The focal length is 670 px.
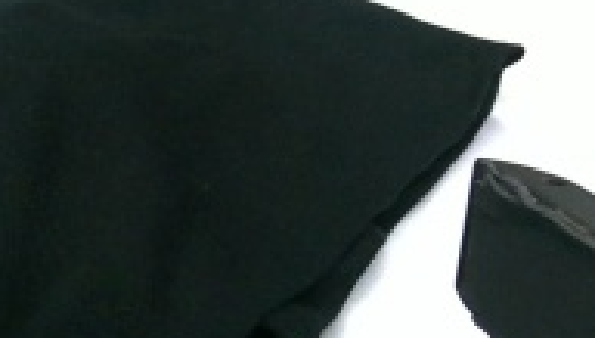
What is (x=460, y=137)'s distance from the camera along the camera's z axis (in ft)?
0.83

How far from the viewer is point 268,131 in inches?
9.45

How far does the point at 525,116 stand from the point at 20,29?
0.20 meters

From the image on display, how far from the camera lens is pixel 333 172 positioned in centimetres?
23.0

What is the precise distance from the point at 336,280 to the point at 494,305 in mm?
102

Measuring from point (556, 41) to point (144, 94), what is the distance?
19.7 centimetres

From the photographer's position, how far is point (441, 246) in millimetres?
221

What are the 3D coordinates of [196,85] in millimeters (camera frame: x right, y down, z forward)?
(-38, -32, 253)

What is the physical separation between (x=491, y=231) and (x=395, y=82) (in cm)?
17.9

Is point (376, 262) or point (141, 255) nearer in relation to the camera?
point (141, 255)

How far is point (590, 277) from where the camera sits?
0.268 ft

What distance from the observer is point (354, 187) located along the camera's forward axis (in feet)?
0.74

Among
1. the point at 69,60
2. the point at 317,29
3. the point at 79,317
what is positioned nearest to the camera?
the point at 79,317

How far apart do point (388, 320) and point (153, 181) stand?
80 mm

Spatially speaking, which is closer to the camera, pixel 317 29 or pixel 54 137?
pixel 54 137

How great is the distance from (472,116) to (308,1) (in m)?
0.09

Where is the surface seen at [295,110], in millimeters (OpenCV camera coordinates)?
(-1, -22, 252)

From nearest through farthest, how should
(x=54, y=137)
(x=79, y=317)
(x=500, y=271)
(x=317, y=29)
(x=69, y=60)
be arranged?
(x=500, y=271)
(x=79, y=317)
(x=54, y=137)
(x=69, y=60)
(x=317, y=29)

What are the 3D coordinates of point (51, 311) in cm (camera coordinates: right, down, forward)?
(-6.4, 3.8, 16.8)

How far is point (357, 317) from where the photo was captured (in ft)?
0.64

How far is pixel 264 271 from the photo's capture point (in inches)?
7.54

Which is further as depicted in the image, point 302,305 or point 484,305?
point 302,305

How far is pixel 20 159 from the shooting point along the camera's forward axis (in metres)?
0.20
